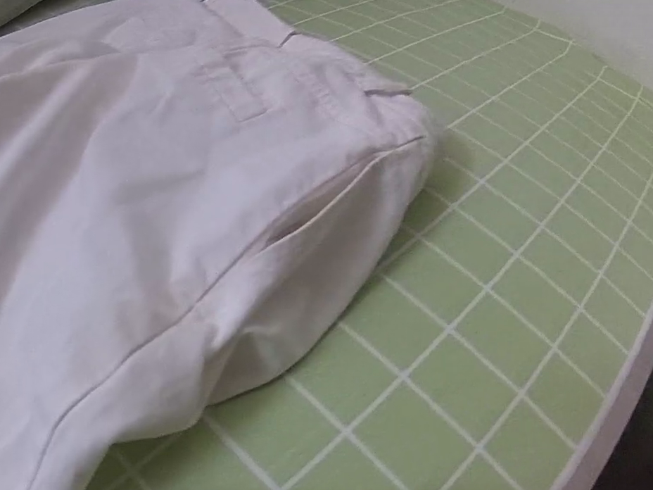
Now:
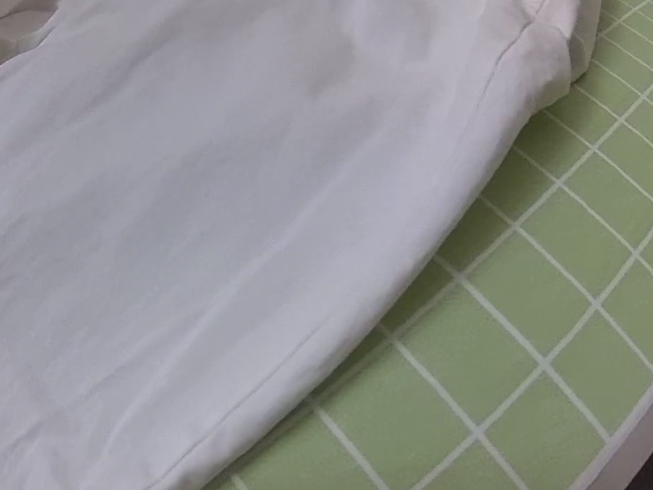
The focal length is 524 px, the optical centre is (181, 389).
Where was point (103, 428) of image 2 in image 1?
out of view
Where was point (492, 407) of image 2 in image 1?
out of view
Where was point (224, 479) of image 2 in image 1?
out of view
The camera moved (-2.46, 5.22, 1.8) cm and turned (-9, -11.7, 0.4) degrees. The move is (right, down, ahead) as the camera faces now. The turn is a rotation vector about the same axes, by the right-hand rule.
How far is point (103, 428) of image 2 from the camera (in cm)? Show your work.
Match in image 1: out of view, so can't triangulate
Estimated depth ≈ 18.6 cm
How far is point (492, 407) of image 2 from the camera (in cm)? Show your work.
Match in image 1: out of view, so can't triangulate
Estimated depth ≈ 15.6 cm
